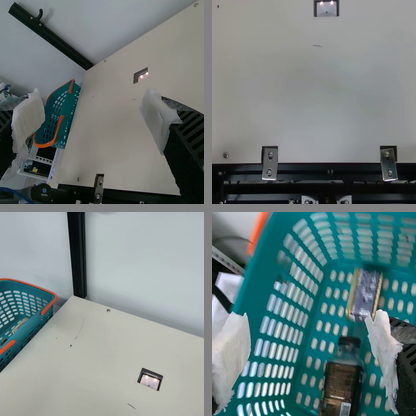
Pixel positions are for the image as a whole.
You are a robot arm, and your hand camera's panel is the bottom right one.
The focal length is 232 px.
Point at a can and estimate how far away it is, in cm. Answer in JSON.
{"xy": [364, 293], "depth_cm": 41.8}
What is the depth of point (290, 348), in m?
0.42
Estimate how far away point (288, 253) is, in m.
0.37
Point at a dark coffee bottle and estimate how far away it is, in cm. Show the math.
Position in the image: (340, 392)
Edges: (324, 385), (360, 390)
Span in the image = √((360 - 324)² + (390 - 385)²) = 36 px
Real span ≈ 5.9 cm
Distance from the camera = focal length · real span / span in the image = 232 · 5.9 / 36 = 38.0 cm
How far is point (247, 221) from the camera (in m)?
0.61
